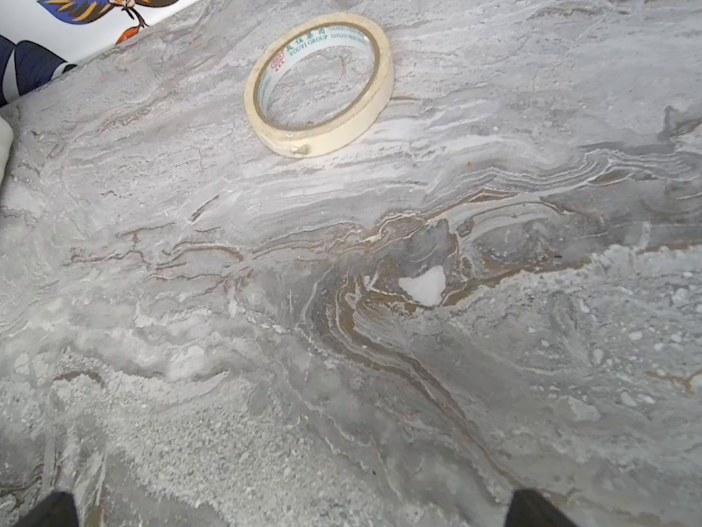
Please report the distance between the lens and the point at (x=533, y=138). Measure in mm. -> 238 mm, roughly.
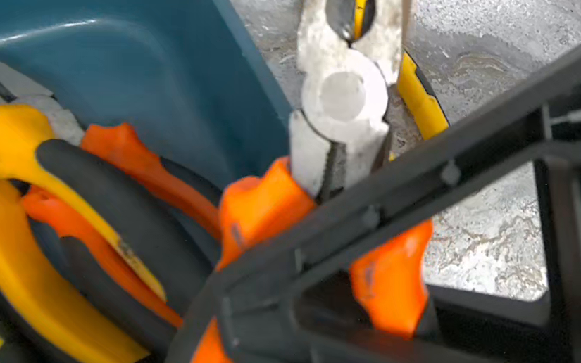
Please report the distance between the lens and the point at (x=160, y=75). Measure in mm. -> 232 mm, roughly.
